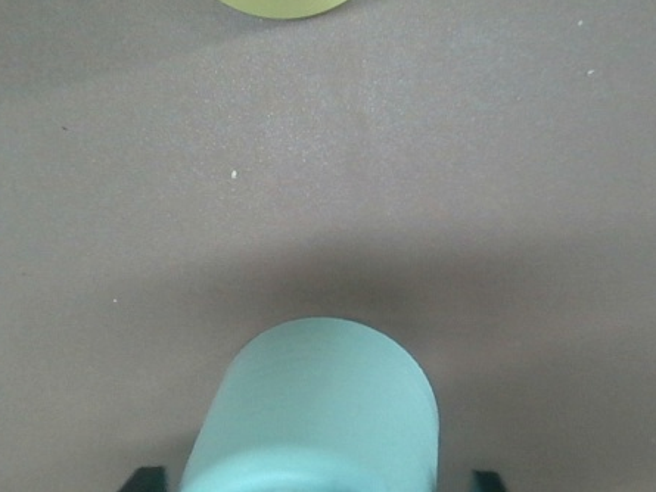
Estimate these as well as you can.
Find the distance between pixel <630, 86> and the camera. 17.3 centimeters.
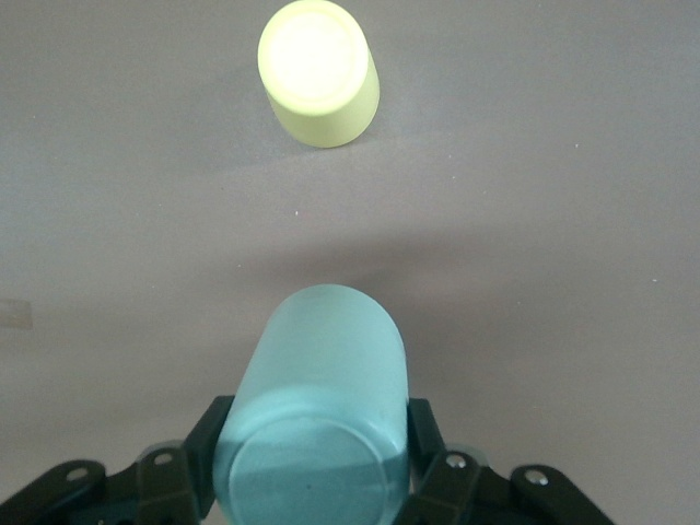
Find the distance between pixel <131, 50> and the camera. 29.1 centimeters.
